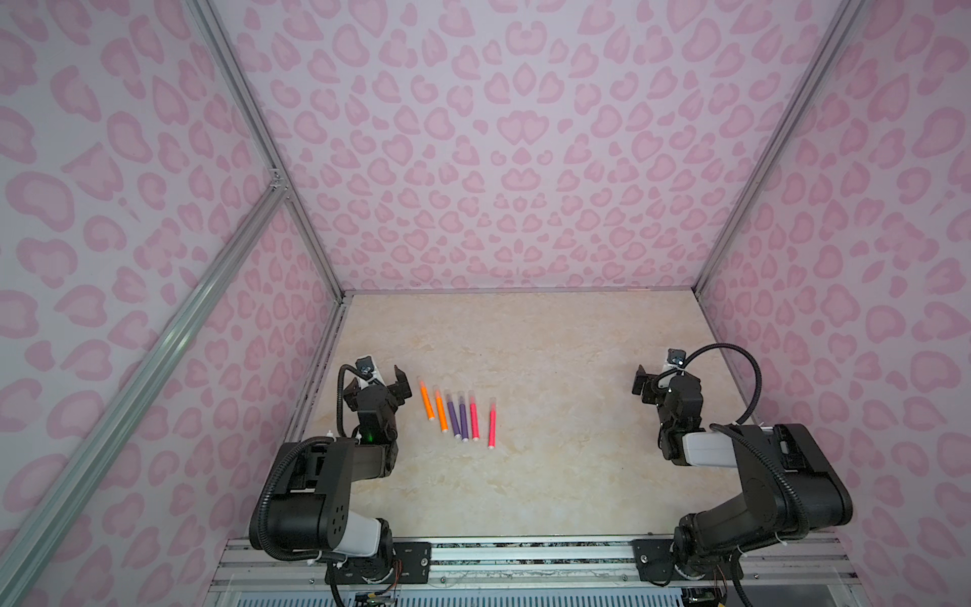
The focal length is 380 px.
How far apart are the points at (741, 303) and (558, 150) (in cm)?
67.0
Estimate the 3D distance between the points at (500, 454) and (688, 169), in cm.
85.1
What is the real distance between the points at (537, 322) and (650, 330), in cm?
33.7
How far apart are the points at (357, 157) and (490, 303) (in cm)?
54.4
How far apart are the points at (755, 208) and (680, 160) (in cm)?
25.3
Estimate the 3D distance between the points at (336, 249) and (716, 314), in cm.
119.5
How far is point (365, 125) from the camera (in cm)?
87.7
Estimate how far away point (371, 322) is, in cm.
116.0
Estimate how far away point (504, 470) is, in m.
0.870
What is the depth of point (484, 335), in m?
1.126
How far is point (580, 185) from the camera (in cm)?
99.5
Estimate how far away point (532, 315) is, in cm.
117.4
